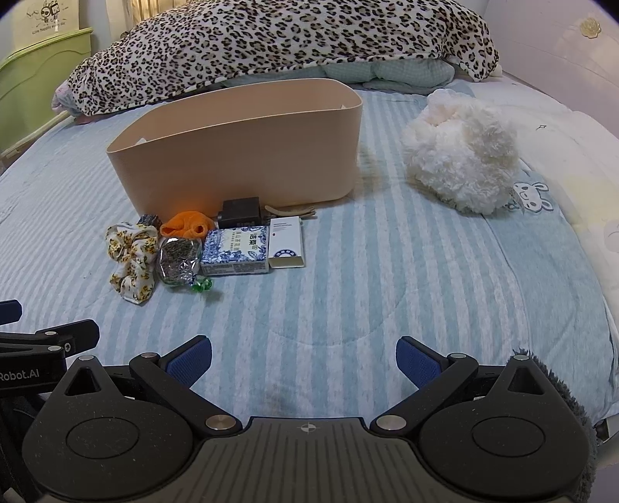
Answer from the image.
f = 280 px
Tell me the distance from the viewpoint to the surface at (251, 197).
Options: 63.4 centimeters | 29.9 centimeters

29.9 centimeters

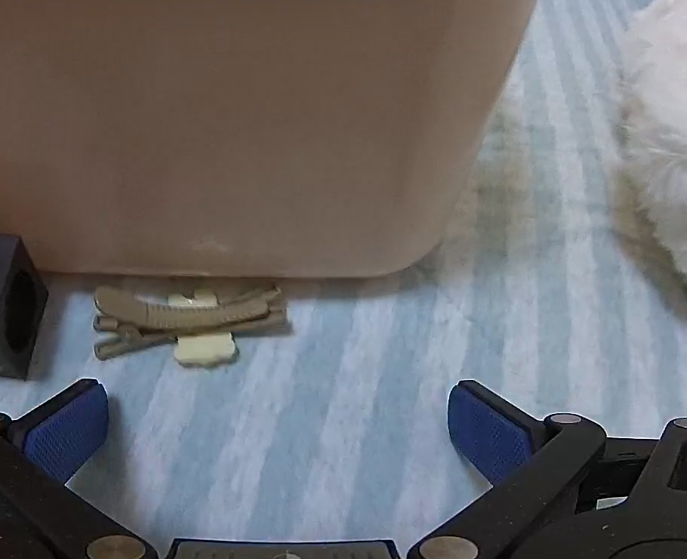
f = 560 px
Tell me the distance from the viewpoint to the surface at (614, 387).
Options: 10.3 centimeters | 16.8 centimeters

16.8 centimeters

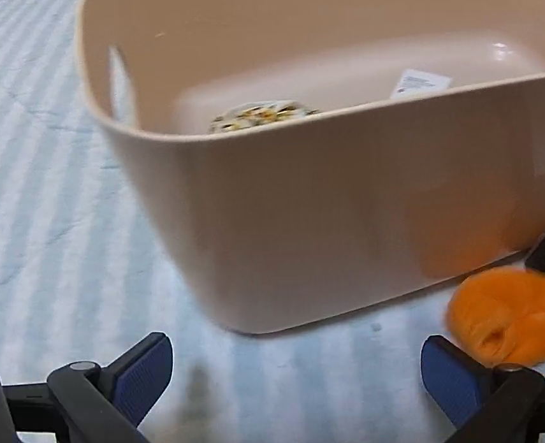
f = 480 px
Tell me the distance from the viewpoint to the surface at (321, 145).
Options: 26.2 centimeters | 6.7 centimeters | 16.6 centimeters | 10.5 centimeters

10.5 centimeters

